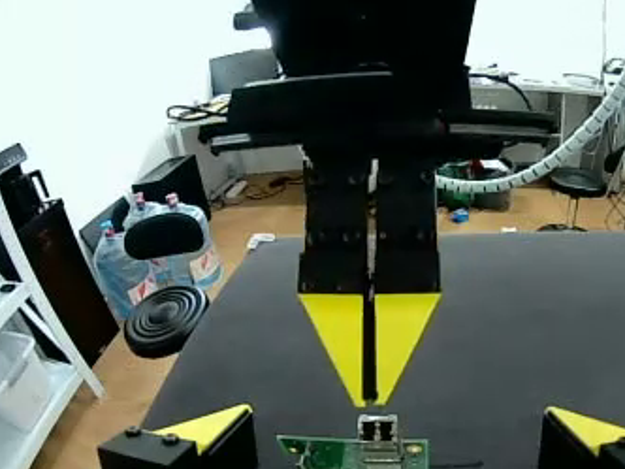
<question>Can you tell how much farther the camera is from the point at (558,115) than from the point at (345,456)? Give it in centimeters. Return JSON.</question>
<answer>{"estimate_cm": 193.0}</answer>
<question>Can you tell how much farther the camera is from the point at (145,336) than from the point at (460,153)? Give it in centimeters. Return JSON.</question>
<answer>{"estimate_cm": 97.7}</answer>
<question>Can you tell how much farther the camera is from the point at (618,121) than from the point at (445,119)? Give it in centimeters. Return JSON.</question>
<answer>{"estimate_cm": 169.2}</answer>
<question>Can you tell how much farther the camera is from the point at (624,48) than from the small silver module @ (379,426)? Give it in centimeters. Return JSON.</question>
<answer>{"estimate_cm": 182.5}</answer>
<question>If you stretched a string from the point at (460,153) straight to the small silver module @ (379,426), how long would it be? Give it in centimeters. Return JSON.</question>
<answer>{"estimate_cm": 11.0}</answer>
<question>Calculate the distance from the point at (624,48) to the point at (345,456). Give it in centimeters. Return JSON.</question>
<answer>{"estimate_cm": 318.4}</answer>
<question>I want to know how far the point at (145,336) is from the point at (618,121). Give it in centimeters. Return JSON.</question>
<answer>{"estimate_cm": 266.7}</answer>
